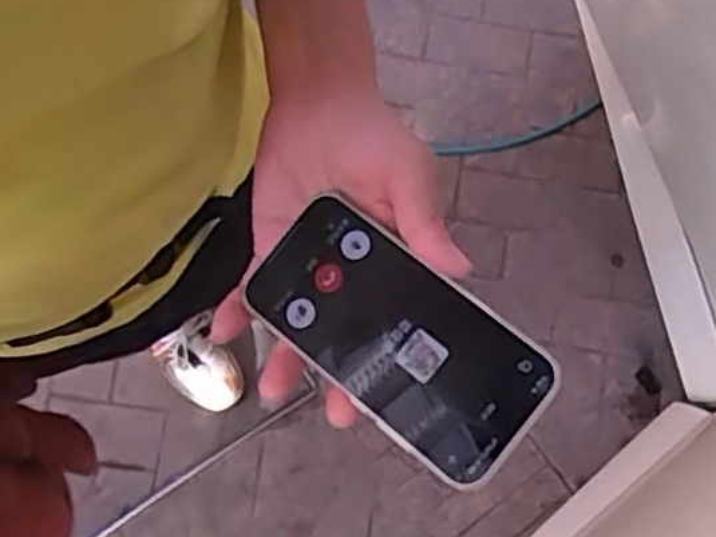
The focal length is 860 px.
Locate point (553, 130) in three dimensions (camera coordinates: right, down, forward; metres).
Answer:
(0.389, -0.275, 1.698)

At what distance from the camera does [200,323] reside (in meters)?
1.45

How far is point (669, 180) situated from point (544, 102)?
0.59m

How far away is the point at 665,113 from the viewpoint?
1.11 meters

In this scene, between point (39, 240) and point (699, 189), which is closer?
point (39, 240)

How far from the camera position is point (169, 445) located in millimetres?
1523

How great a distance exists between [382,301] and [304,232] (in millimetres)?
55

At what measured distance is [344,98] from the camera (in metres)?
0.43

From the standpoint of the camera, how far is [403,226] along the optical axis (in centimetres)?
41.2

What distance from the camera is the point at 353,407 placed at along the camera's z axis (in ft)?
1.35

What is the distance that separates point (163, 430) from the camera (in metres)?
1.53

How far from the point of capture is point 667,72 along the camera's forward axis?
108.2 centimetres

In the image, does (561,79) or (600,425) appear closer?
(600,425)

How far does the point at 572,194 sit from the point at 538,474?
54.0cm

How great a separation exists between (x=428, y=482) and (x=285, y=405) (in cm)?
28.8

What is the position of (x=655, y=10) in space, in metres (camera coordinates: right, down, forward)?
(0.372, -0.323, 1.062)

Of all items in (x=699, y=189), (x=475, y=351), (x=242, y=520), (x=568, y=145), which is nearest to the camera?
(x=475, y=351)

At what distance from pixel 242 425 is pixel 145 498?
20.5 cm

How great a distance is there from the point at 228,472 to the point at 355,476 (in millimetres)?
222

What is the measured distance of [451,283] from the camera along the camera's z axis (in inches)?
16.11

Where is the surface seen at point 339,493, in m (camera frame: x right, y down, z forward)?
(-0.033, 0.392, 1.510)

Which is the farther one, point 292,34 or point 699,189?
point 699,189

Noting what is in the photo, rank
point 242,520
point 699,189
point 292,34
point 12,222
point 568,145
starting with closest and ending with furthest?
point 12,222 < point 292,34 < point 699,189 < point 242,520 < point 568,145
